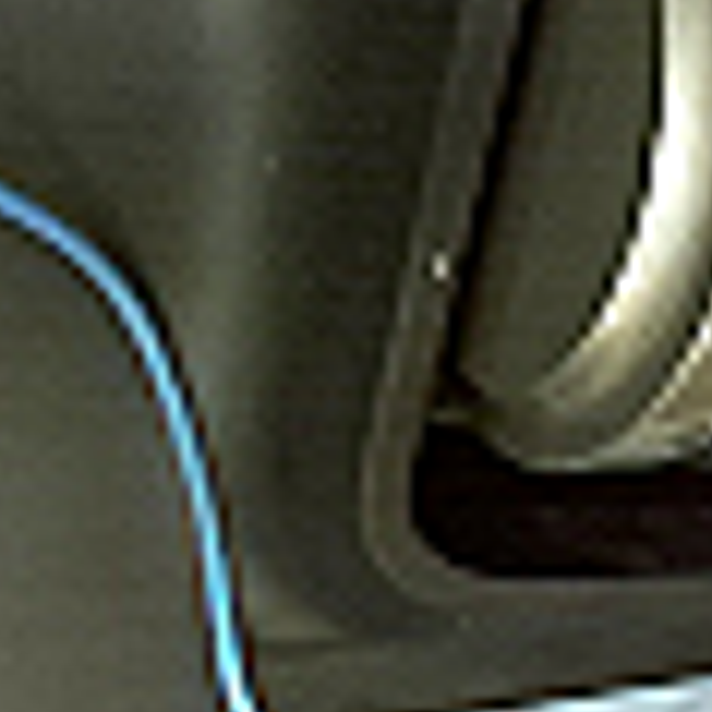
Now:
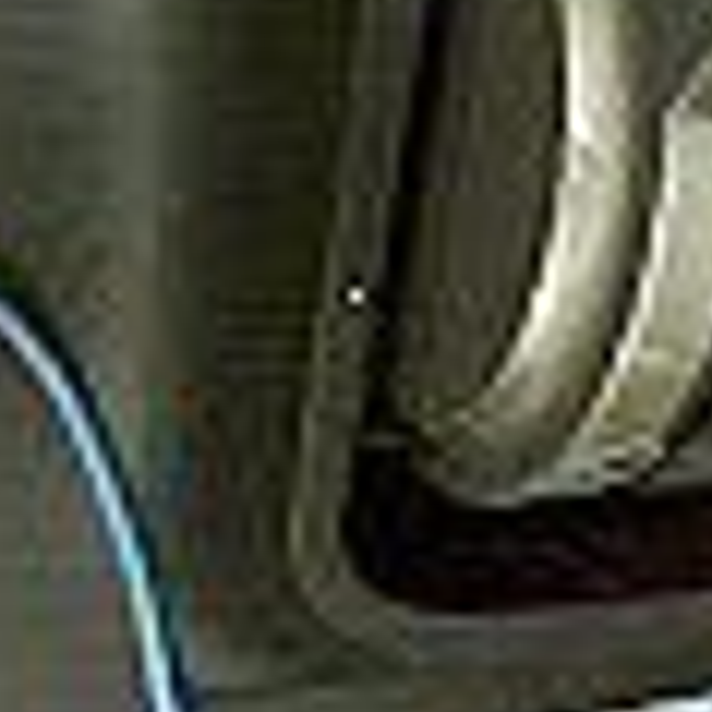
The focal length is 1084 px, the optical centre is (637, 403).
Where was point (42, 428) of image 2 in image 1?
[126, 375]
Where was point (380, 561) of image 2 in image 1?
[442, 525]
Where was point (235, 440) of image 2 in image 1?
[311, 401]
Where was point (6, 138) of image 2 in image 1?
[116, 102]
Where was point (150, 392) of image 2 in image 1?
[235, 354]
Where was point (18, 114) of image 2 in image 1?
[129, 79]
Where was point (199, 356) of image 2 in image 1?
[282, 318]
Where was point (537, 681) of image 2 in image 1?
[577, 652]
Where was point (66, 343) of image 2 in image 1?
[156, 297]
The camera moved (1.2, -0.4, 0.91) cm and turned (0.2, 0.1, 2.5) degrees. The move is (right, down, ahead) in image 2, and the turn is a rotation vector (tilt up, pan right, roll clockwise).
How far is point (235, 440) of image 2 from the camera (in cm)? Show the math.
Match in image 1: (311, 401)
Lens distortion: small
With the camera's turn undone = (311, 401) rotated by (-0.2, -0.1, -2.5) degrees = (309, 419)
Shift in x = 309 - 235 = 74 px
Pixels from centre = 309 - 637 = -328 px
Depth = (focal length · move right - pixels from centre · move ahead) / shift = (1084 · 1.2 - (-328) · 0.91) / 74 = (1300.8 - (-298.48)) / 74 = 1599.28 / 74 = 21.6 cm
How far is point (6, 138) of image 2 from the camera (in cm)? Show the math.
Match in image 1: (116, 102)
Lens distortion: small
With the camera's turn undone = (116, 102) rotated by (-0.2, -0.1, -2.5) degrees = (102, 129)
Shift in x = 102 - 6 = 96 px
Pixels from centre = 102 - 637 = -535 px
Depth = (focal length · move right - pixels from centre · move ahead) / shift = (1084 · 1.2 - (-535) · 0.91) / 96 = (1300.8 - (-486.85)) / 96 = 1787.65 / 96 = 18.6 cm
